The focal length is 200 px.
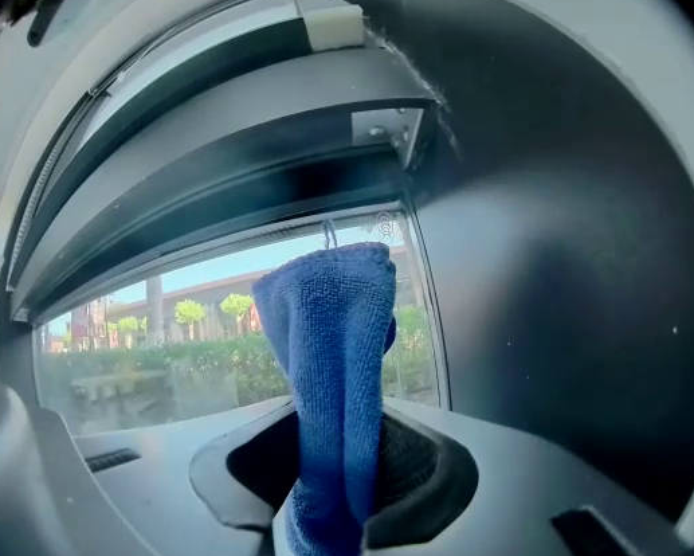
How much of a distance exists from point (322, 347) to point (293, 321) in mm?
17

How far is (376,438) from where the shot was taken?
69mm

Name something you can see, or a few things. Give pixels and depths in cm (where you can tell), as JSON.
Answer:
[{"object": "cloth", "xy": [336, 376], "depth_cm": 7.6}, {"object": "glass", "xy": [173, 336]}]

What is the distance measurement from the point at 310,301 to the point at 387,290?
0.108 ft

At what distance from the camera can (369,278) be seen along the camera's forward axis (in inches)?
3.44

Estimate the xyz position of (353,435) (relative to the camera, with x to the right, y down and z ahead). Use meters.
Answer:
(0.003, 0.064, 0.068)

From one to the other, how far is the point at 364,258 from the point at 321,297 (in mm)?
26

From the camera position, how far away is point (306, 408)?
7.3 centimetres

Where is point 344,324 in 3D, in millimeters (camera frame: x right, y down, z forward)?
(-1, 19, 82)

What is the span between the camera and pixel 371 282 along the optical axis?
0.285ft

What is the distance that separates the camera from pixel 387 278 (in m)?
0.089

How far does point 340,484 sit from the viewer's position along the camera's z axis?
65 millimetres

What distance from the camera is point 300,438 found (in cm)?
7.2

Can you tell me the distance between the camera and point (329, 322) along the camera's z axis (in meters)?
0.082

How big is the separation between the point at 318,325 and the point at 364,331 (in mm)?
19
